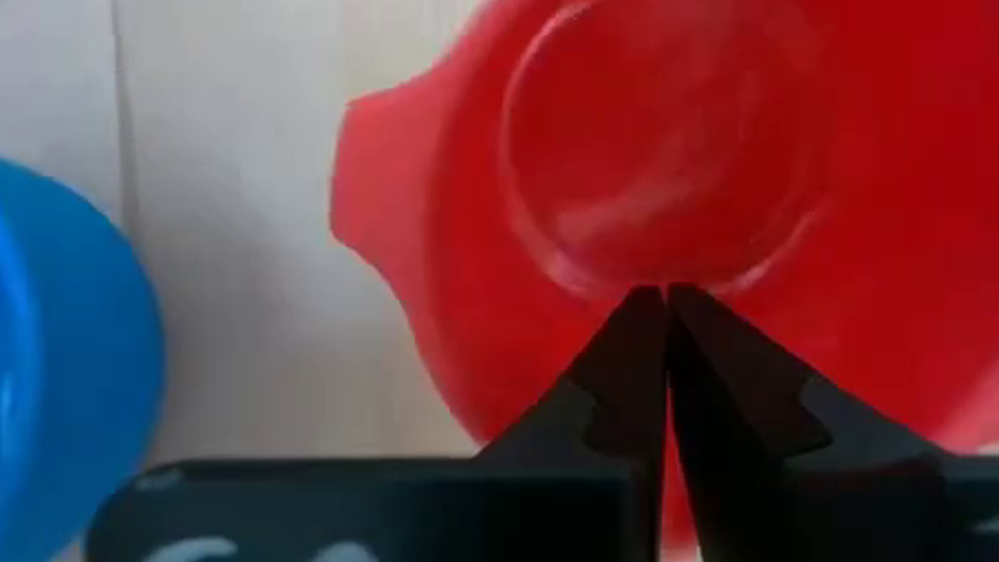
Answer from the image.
Operator: Would it be accurate to say the light blue cup at (25,351) is farther from the camera than the red measuring cup at (759,104)?
Robot: No
Operator: Working up from the photo's lower edge, would the light blue cup at (25,351) be met later than the red measuring cup at (759,104)?
Robot: No
Operator: To line the red measuring cup at (759,104) up horizontally with the light blue cup at (25,351) in the image, which way should it not slide, right or left?
Robot: Right
Operator: Turn this photo 90° to the right: does the red measuring cup at (759,104) end up above or below the light blue cup at (25,351)?
Robot: Below
Operator: A gripper starting at the camera moves straight at a fixed speed. Which of the light blue cup at (25,351) or the red measuring cup at (759,104) takes less time to reach?
Robot: The light blue cup
